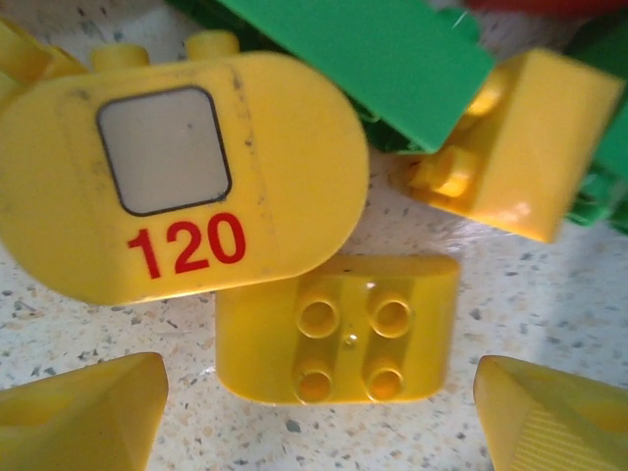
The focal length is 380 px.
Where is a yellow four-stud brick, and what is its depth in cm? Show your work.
Pixel: (339, 329)
Endpoints: (216, 332), (452, 327)
Span in the image = sqrt((452 - 216)**2 + (332 - 327)**2) = 236 px
True span ~ 5.7 cm
Depth = focal length * true span / span in the image = 380 * 5.7 / 236 = 9.2 cm
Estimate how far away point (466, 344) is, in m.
0.111
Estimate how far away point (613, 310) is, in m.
0.114
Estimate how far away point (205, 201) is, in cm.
6.4
